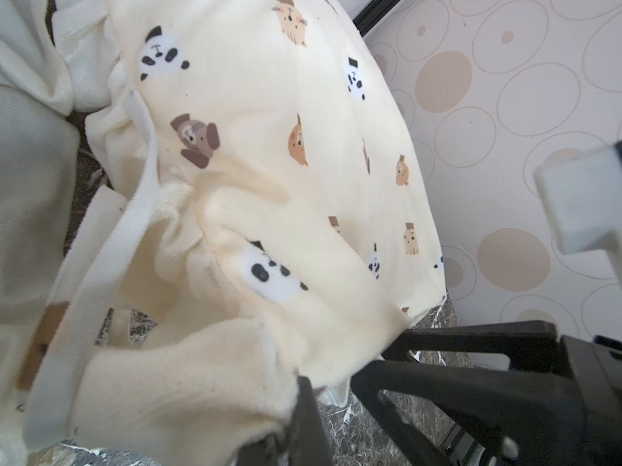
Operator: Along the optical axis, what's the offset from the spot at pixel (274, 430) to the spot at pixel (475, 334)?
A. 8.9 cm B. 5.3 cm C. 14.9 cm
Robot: A.
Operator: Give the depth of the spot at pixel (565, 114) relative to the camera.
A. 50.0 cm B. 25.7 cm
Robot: A.
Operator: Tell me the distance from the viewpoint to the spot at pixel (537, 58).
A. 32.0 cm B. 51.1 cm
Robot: B.
